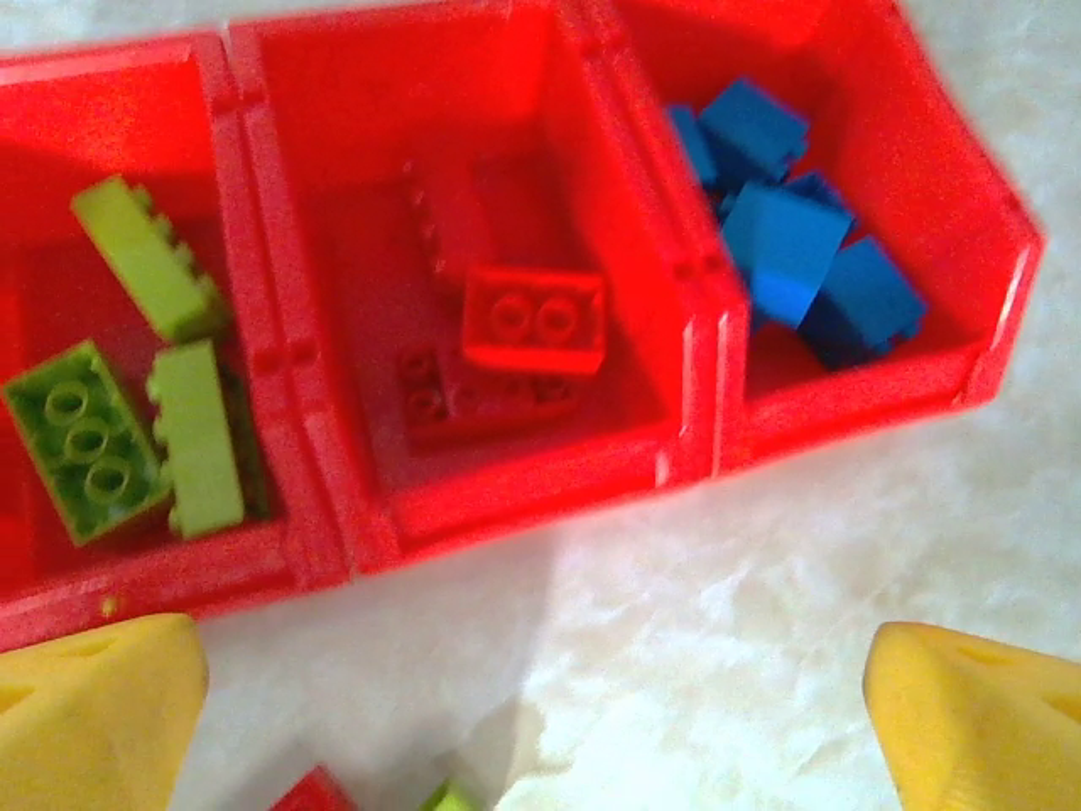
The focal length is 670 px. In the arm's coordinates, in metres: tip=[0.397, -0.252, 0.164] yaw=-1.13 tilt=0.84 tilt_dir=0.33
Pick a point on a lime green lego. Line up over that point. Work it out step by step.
Lime green lego: pixel (85, 435)
Spot straight below the gripper: (479, 664)
Offset right in the image: about -0.136 m
Offset up in the image: about 0.071 m
Image right, in the arm's axes = (cos(yaw), sin(yaw)) = (cos(-1.13), sin(-1.13)) = (0.427, -0.904)
Image up, in the arm's axes = (-sin(yaw), cos(yaw)) = (0.904, 0.427)
Move = offset right * image right + offset up * image up = -0.136 * (0.427, -0.904) + 0.071 * (0.904, 0.427) = (0.006, 0.153) m
New position = tip + move = (0.397, -0.252) + (0.006, 0.153) = (0.403, -0.099) m
Distance to move = sqrt(0.006^2 + 0.153^2) = 0.153 m
Lined up before moving (within 0.02 m)? 0.153 >= 0.02, so no
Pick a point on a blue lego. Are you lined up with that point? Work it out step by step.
Blue lego: pixel (869, 308)
Spot straight below the gripper: (479, 664)
Offset right in the image: about 0.142 m
Offset up in the image: about 0.129 m
Image right, in the arm's axes = (cos(yaw), sin(yaw)) = (cos(-1.13), sin(-1.13)) = (0.427, -0.904)
Image up, in the arm's axes = (-sin(yaw), cos(yaw)) = (0.904, 0.427)
Move = offset right * image right + offset up * image up = 0.142 * (0.427, -0.904) + 0.129 * (0.904, 0.427) = (0.177, -0.073) m
New position = tip + move = (0.397, -0.252) + (0.177, -0.073) = (0.574, -0.325) m
Distance to move = sqrt(0.177^2 + (-0.073)^2) = 0.191 m
Lined up (within 0.02 m)? 0.191 >= 0.02, so no
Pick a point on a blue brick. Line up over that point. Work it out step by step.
Blue brick: pixel (755, 136)
Spot straight below the gripper: (479, 664)
Offset right in the image: about 0.105 m
Offset up in the image: about 0.206 m
Image right, in the arm's axes = (cos(yaw), sin(yaw)) = (cos(-1.13), sin(-1.13)) = (0.427, -0.904)
Image up, in the arm's axes = (-sin(yaw), cos(yaw)) = (0.904, 0.427)
Move = offset right * image right + offset up * image up = 0.105 * (0.427, -0.904) + 0.206 * (0.904, 0.427) = (0.231, -0.007) m
New position = tip + move = (0.397, -0.252) + (0.231, -0.007) = (0.628, -0.259) m
Distance to move = sqrt(0.231^2 + (-0.007)^2) = 0.231 m
Lined up before moving (within 0.02 m)? 0.231 >= 0.02, so no
